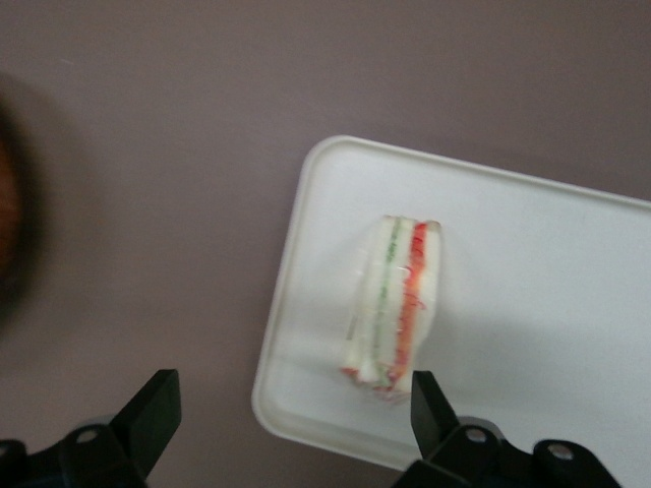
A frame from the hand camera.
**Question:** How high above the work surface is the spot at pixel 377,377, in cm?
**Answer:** 10.4

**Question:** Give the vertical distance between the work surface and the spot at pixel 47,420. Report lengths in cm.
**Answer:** 0.0

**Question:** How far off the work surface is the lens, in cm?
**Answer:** 33.8

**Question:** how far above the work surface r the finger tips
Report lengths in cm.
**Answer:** 18.0

